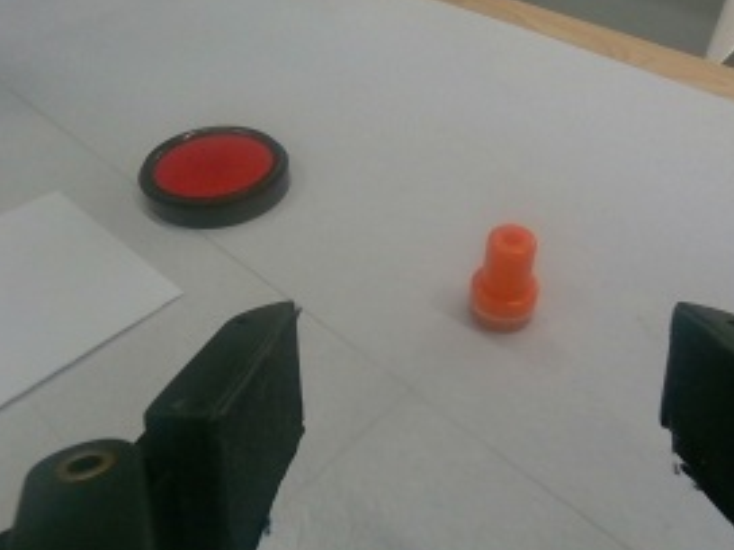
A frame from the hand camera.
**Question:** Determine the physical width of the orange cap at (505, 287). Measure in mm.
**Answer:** 23 millimetres

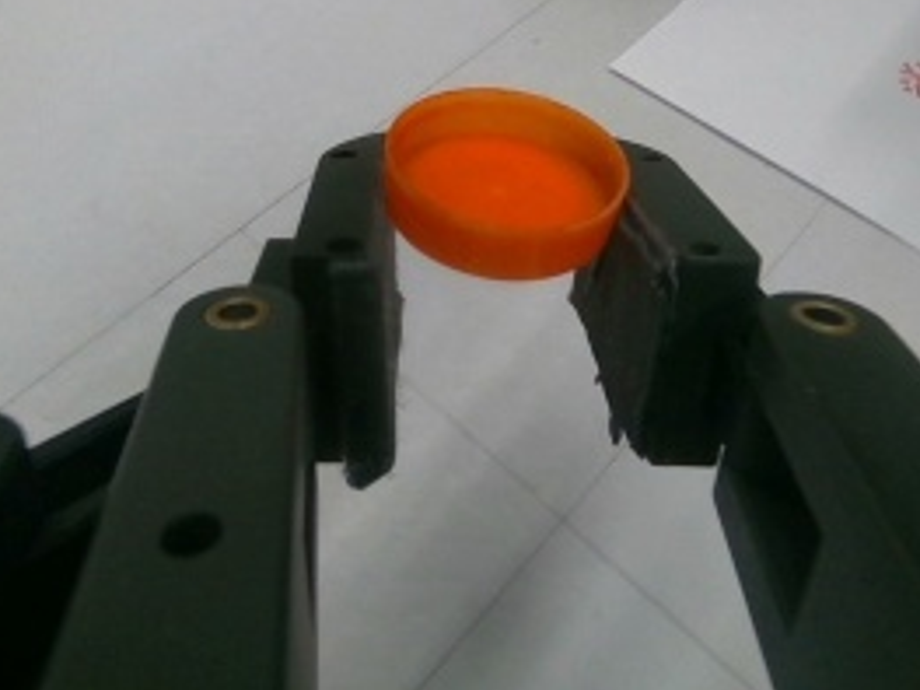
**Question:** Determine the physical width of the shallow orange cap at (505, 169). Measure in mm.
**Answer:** 25 millimetres

